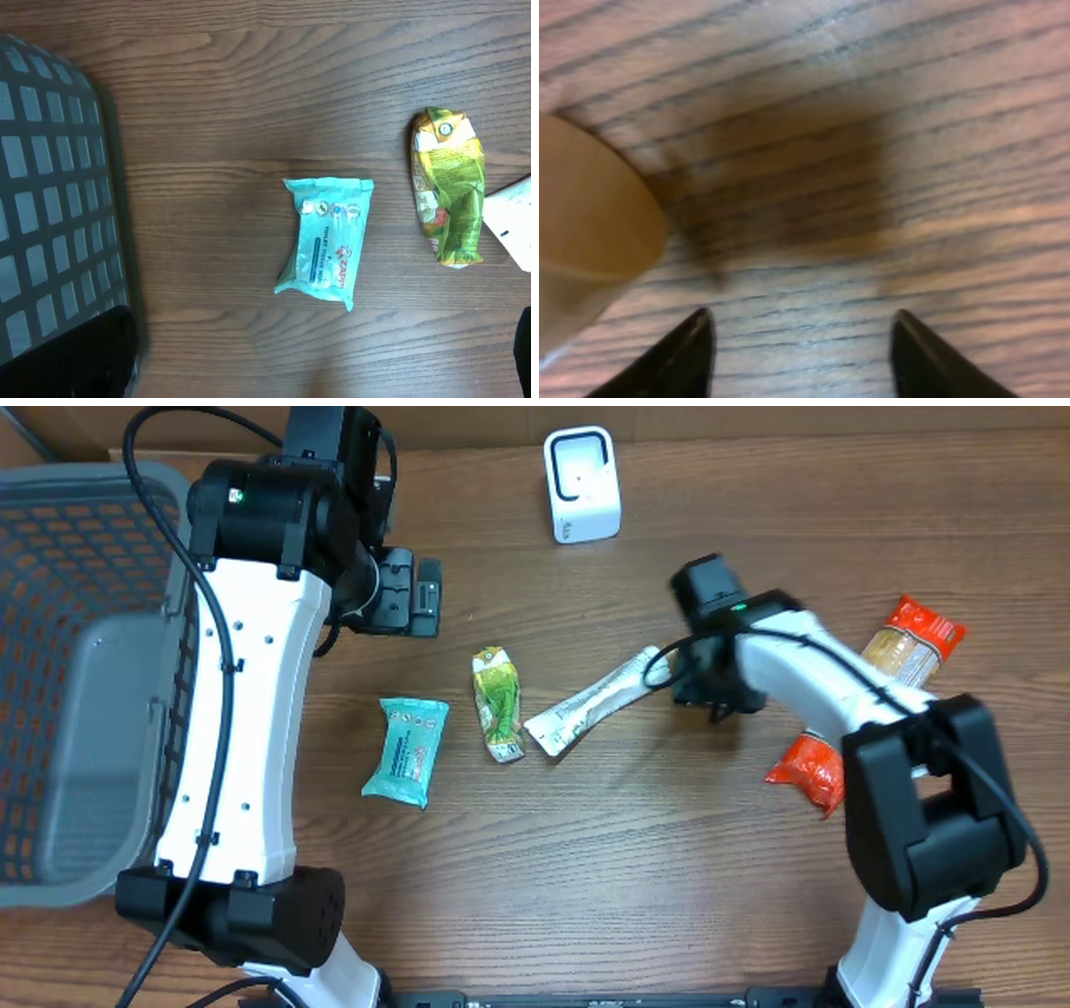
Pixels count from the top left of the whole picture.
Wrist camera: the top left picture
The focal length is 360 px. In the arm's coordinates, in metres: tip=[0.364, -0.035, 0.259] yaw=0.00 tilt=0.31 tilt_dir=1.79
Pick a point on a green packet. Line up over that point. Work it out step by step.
Green packet: at (448, 184)
Going straight down, the gripper lands at: (337, 195)
Offset right in the picture: about 0.095 m
Offset up in the picture: about 0.015 m
Picture right, in the arm's axes = (cos(yaw), sin(yaw)) = (cos(0.00), sin(0.00)) = (1.000, 0.000)
Picture up, in the arm's axes = (-sin(yaw), cos(yaw)) = (0.000, 1.000)
Move = offset right * picture right + offset up * picture up = 0.095 * (1.000, 0.000) + 0.015 * (0.000, 1.000) = (0.095, 0.015) m
Goal = tip + move = (0.364, -0.035) + (0.095, 0.015) = (0.459, -0.020) m
Distance to move = sqrt(0.095^2 + 0.015^2) = 0.096 m
Lined up to begin with (within 0.02 m)? 0.096 >= 0.02, so no
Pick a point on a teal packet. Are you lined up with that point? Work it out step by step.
Teal packet: at (324, 250)
Going straight down, the gripper lands at: (337, 195)
Offset right in the picture: about -0.010 m
Offset up in the picture: about -0.051 m
Picture right, in the arm's axes = (cos(yaw), sin(yaw)) = (cos(0.00), sin(0.00)) = (1.000, 0.000)
Picture up, in the arm's axes = (-sin(yaw), cos(yaw)) = (0.000, 1.000)
Move = offset right * picture right + offset up * picture up = -0.010 * (1.000, 0.000) + (-0.051) * (0.000, 1.000) = (-0.010, -0.051) m
Goal = tip + move = (0.364, -0.035) + (-0.010, -0.051) = (0.354, -0.086) m
Distance to move = sqrt((-0.010)^2 + (-0.051)^2) = 0.052 m
Lined up (within 0.02 m)? 0.052 >= 0.02, so no
